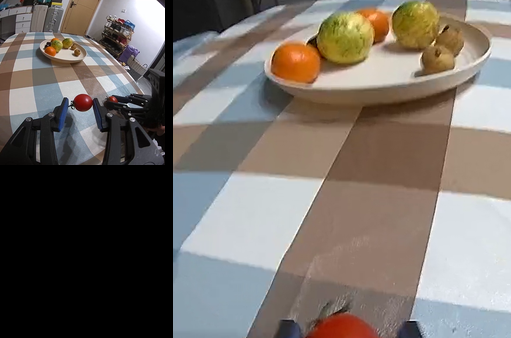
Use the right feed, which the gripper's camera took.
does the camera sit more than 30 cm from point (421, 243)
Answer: no
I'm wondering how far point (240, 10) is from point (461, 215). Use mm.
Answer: 2360 mm
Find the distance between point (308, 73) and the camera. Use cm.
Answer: 29.3 cm
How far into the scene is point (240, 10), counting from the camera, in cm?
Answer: 213.8 cm
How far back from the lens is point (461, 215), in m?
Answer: 0.169 m
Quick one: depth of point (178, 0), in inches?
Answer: 77.1 in
